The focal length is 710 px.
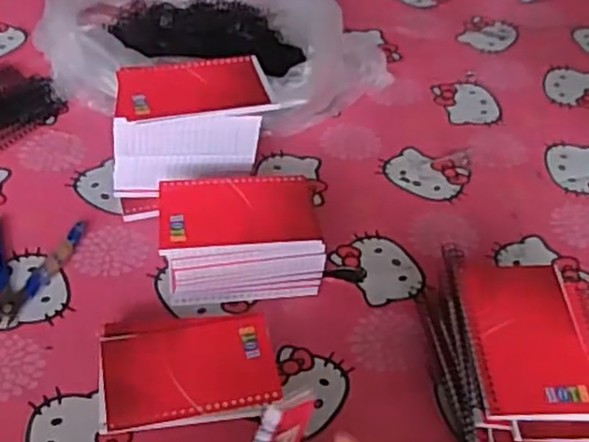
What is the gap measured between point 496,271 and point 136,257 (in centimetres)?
32.1

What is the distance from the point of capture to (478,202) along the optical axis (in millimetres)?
738

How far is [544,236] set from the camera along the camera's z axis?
0.709 meters

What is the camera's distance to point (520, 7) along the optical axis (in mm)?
1027

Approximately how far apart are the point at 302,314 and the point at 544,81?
0.489 metres

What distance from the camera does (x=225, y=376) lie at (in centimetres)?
54.2

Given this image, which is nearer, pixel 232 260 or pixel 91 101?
pixel 232 260

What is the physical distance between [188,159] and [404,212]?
223 mm

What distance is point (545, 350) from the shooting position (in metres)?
0.519

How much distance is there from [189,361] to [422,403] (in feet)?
0.623

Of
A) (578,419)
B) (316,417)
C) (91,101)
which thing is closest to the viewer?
(578,419)

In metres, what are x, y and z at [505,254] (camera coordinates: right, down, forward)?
(0.204, 0.032, 0.693)

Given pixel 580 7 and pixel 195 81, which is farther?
pixel 580 7

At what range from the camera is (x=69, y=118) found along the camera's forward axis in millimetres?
787

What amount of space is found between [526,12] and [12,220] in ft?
2.456

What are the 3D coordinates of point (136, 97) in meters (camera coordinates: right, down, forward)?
(-0.143, -0.111, 0.645)

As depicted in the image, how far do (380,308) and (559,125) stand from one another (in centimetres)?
36.5

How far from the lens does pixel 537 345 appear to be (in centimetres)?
52.2

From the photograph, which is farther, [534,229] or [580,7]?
[580,7]

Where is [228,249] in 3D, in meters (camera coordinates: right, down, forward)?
(-0.056, 0.024, 0.597)

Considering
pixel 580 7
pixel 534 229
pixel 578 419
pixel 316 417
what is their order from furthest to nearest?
pixel 580 7 → pixel 534 229 → pixel 316 417 → pixel 578 419

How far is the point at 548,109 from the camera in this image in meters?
0.865

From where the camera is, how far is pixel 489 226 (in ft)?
2.354
